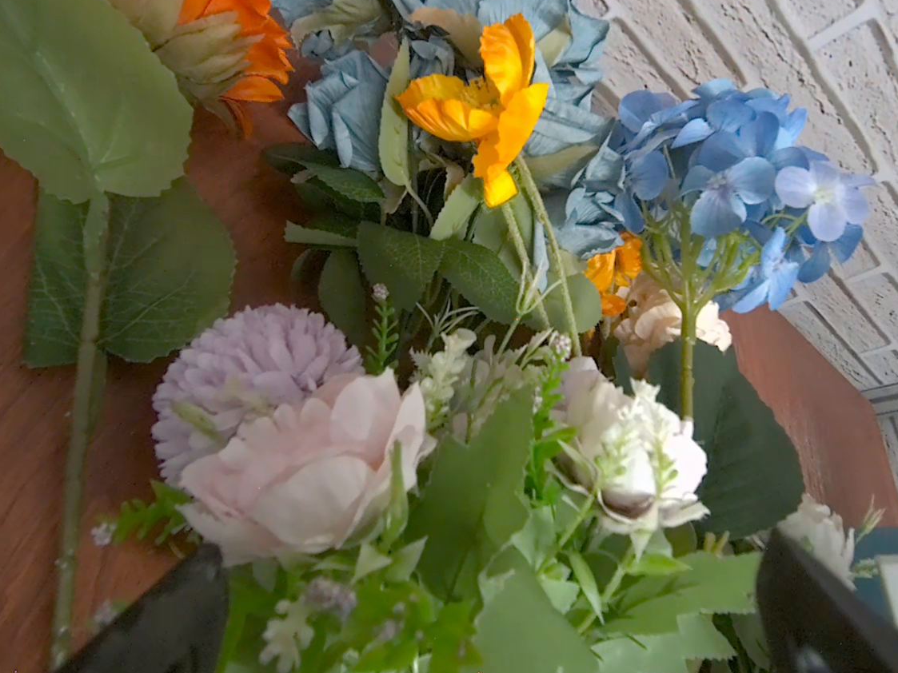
Q: Which half of the photo would a careless crop have to discard to lose the white bloom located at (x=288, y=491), right or left?
A: left
Q: To close the horizontal gap between the white bloom and the gripper by moving only the gripper, should it be shifted left or right?
A: left
